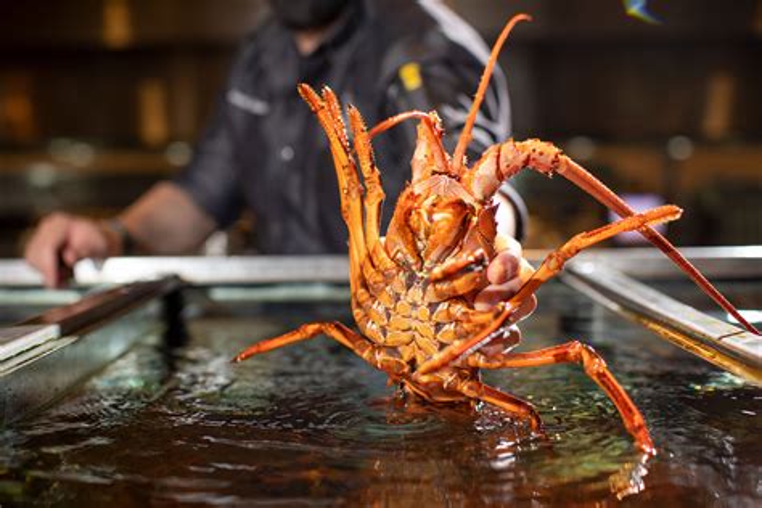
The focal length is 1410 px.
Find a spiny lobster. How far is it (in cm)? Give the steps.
Pixel: (457, 261)
Edges: (298, 87), (650, 444)
Size in pixels = sqrt((650 - 298)**2 + (444 - 87)**2) = 501 px
True size ~ 36.0 cm
Depth = focal length * true size / size in pixels = 1410 * 36.0 / 501 = 101.3 cm
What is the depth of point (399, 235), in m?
1.023
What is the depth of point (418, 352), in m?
1.009
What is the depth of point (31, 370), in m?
1.047
